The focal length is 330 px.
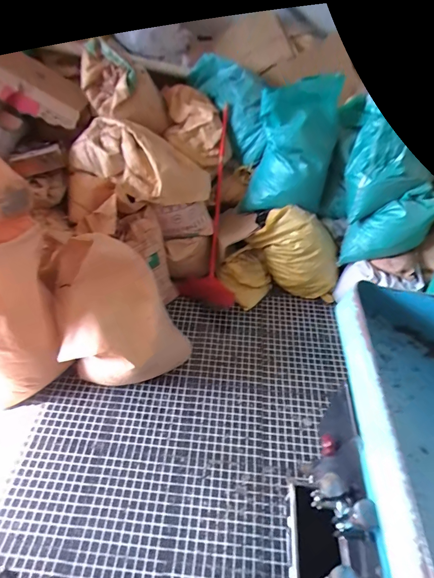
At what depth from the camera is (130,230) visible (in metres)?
1.467

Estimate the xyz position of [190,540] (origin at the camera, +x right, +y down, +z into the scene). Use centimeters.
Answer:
(-8.5, 80.1, 105.5)

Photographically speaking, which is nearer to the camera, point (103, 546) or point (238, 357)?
point (103, 546)

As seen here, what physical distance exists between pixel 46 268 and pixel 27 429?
65.2 centimetres

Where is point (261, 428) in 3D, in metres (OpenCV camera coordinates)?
(0.174, 0.549, 1.310)

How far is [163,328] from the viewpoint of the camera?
1.254 meters

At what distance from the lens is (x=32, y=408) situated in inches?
52.98

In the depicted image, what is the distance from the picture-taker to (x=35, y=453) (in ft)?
4.007

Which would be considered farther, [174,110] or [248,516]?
[174,110]

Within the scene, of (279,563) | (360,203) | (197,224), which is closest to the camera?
(279,563)

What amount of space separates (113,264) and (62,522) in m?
0.880

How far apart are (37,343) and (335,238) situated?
1.385m

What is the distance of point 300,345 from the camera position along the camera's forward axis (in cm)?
157.7

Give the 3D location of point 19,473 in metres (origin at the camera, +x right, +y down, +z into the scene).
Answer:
(-0.695, 0.648, 1.166)

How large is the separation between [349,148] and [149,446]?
5.011 feet

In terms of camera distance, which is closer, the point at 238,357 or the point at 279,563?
the point at 279,563

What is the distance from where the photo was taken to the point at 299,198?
164.0 cm

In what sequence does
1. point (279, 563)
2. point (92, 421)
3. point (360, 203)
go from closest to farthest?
point (279, 563), point (92, 421), point (360, 203)

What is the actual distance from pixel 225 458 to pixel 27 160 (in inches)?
55.99

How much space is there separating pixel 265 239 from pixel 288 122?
1.679 ft

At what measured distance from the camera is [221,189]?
1.745 m

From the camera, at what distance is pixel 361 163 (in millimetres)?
1418

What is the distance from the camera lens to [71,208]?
1.598m
